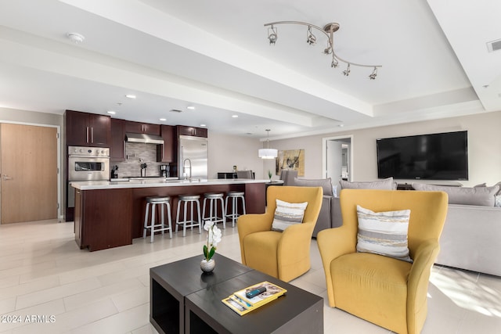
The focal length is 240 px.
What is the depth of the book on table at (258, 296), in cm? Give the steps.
Edges: (221, 301), (286, 291)
Physical span ≈ 36.2 cm
Span in pixels = √((286 − 221)² + (301 − 291)²) = 66 px
Depth = focal length × physical span / span in pixels = 240 × 36.2 / 66 = 131.6 cm
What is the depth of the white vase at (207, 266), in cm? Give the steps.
Edges: (200, 265), (215, 265)
Physical span ≈ 10.5 cm
Span in pixels = 215 − 200 = 15 px
Depth = focal length × physical span / span in pixels = 240 × 10.5 / 15 = 168.0 cm
